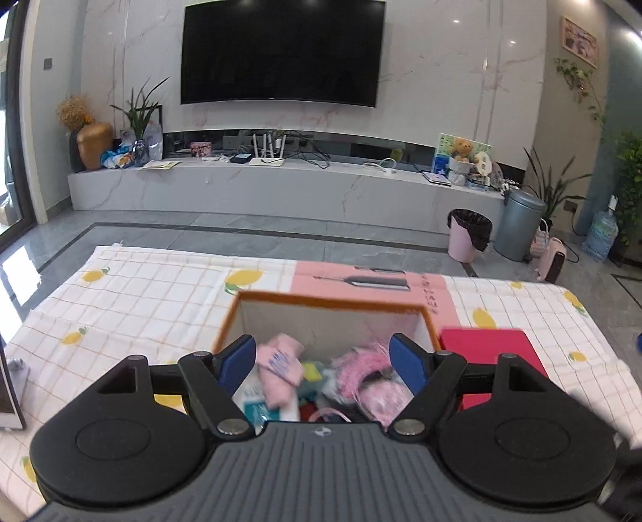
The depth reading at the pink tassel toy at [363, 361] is 324 millimetres.
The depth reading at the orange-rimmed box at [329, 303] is 303 millimetres.
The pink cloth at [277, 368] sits 274 millimetres from the camera.
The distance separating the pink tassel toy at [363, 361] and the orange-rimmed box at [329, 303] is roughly 83 millimetres.
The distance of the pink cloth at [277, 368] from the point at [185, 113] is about 1947 millimetres.
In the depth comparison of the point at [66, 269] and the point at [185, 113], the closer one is the point at [66, 269].
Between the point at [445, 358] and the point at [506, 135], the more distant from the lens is the point at [506, 135].
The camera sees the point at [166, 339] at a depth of 354 millimetres.
